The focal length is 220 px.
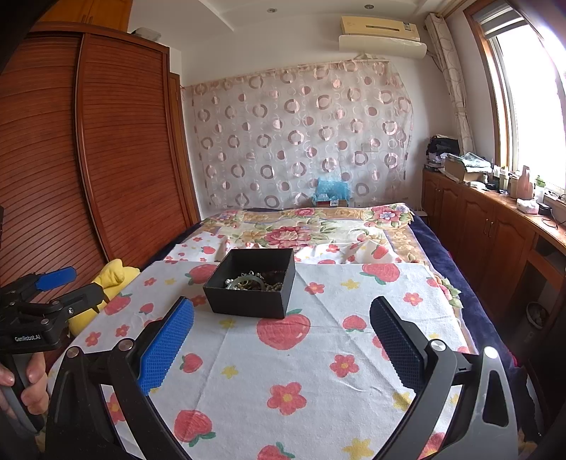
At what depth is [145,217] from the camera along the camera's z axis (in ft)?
3.406

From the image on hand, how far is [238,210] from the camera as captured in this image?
5.348ft

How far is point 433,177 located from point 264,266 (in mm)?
1958

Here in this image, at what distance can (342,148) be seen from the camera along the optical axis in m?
1.921

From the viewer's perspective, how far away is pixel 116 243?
82.9 centimetres

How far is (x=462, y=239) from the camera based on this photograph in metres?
1.186

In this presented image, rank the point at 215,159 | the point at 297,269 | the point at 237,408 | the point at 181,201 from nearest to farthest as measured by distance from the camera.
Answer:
the point at 237,408 < the point at 297,269 < the point at 181,201 < the point at 215,159

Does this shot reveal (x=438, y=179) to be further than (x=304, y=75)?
No

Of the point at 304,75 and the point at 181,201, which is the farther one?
the point at 304,75

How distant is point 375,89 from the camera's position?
1559 mm

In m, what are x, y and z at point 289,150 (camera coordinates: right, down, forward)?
(0.072, -0.855, 2.008)

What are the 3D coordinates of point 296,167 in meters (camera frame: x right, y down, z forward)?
(0.146, -0.698, 2.073)

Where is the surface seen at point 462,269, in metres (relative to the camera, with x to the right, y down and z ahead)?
(1.318, 0.225, 1.180)

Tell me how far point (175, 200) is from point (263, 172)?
1.073 meters

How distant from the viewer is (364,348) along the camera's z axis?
0.808 ft

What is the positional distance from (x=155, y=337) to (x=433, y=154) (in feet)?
7.556

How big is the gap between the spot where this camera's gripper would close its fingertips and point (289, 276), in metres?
0.228

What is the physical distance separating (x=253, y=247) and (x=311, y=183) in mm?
1253

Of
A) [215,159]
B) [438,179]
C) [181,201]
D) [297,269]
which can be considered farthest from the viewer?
[215,159]

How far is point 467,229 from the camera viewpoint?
1120 mm

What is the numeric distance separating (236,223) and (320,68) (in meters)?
1.664

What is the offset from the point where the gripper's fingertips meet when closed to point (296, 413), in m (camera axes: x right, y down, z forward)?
(0.015, 0.152, 0.050)

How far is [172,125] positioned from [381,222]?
1502mm

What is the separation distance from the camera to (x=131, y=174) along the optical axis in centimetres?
91.0

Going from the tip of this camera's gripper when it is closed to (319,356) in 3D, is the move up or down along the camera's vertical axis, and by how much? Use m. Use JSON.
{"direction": "down", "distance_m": 0.115}

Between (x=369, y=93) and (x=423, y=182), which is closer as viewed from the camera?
(x=369, y=93)

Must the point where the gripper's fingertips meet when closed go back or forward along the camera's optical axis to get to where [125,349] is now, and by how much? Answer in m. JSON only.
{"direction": "back", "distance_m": 0.071}
